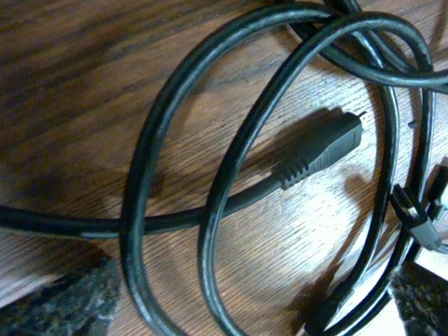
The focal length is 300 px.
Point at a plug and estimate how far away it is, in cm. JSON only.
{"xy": [332, 139], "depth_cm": 11.5}
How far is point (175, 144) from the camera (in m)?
0.098
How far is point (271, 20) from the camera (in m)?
0.088
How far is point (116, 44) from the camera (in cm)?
8.3
